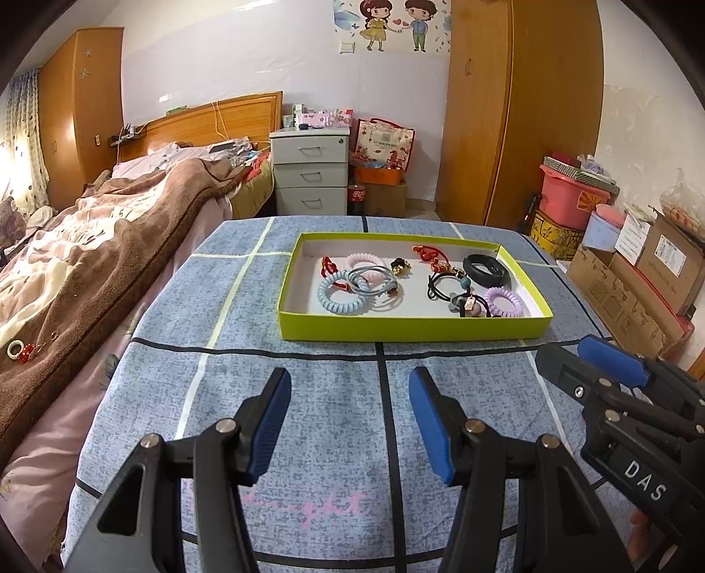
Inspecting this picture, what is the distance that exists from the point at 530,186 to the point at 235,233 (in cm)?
115.7

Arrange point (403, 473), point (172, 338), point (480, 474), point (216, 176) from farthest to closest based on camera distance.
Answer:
point (216, 176) → point (172, 338) → point (403, 473) → point (480, 474)

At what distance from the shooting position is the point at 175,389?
0.611 ft

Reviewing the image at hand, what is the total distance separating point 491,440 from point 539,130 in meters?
1.247

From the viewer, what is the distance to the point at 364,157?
4.864ft

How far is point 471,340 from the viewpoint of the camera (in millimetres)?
241

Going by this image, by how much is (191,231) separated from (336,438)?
2.211 ft

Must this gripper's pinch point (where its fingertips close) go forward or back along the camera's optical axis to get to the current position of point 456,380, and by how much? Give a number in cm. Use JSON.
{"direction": "forward", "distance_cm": 7.9}

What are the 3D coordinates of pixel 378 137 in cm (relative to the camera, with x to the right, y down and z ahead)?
(18.0, -99.6, 140.2)

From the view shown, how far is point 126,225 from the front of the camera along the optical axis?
1.771 feet

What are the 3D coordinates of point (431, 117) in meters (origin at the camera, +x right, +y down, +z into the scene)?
(0.541, -1.221, 1.411)

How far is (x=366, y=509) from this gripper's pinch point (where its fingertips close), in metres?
0.094

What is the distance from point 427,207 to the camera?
5.973 ft

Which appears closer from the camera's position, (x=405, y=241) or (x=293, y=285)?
(x=293, y=285)

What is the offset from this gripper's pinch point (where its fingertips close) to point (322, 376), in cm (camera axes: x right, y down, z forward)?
(-2.1, 2.4, 8.2)

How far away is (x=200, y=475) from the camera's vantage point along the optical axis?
0.172 feet

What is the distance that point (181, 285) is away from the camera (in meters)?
0.294

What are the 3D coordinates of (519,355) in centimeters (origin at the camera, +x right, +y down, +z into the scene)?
(17.1, 5.3, 22.8)

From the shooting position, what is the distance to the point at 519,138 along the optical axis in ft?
2.551

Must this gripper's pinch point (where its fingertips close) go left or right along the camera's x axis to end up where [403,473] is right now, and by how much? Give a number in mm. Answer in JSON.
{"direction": "right", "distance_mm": 36}

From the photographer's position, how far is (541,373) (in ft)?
0.375

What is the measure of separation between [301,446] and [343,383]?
2.42 inches

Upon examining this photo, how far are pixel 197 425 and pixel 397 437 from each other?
14.9cm

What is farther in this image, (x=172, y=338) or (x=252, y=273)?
(x=252, y=273)

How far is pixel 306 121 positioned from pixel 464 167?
93.2cm

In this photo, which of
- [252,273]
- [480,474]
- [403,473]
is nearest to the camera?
[480,474]

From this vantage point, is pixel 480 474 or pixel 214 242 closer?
pixel 480 474
